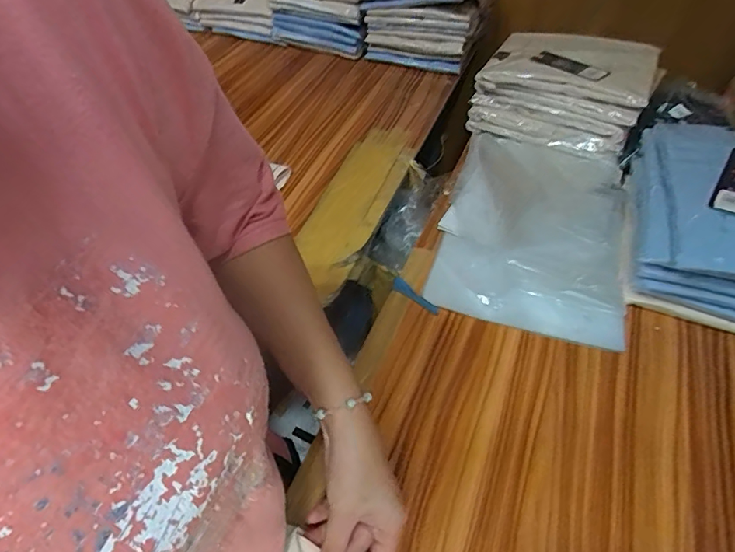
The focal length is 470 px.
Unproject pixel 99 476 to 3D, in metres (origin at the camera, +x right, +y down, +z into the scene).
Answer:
(-0.094, 0.071, 0.165)

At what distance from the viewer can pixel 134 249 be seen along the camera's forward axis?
0.177 metres

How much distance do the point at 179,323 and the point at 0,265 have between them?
6.3 cm

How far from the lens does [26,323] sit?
0.147 metres

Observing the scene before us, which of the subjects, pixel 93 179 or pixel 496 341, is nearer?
pixel 93 179

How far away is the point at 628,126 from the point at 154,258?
29.80 inches

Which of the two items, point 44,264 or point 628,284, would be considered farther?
point 628,284

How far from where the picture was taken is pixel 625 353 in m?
0.510

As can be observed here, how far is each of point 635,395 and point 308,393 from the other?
0.344 metres

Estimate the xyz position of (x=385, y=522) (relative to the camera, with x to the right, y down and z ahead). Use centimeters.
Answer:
(1.4, 18.5, 35.0)

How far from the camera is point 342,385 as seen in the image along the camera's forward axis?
35.8 centimetres

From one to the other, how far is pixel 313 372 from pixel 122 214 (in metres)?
0.220

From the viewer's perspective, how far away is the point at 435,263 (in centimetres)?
61.8

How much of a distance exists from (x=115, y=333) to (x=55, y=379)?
0.93 inches

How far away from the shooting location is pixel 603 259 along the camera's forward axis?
58.1 cm

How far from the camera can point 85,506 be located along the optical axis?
0.162 m

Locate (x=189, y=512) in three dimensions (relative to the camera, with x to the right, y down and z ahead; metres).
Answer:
(-0.071, 0.095, 0.187)

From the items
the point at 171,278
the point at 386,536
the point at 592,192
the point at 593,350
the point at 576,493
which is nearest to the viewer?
the point at 171,278

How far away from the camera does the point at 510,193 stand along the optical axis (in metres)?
0.624

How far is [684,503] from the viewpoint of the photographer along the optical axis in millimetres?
422

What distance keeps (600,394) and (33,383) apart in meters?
0.498

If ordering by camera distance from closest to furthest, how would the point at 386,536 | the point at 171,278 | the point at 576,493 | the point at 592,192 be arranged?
the point at 171,278, the point at 386,536, the point at 576,493, the point at 592,192

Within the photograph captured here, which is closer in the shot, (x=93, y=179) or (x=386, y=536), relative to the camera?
(x=93, y=179)
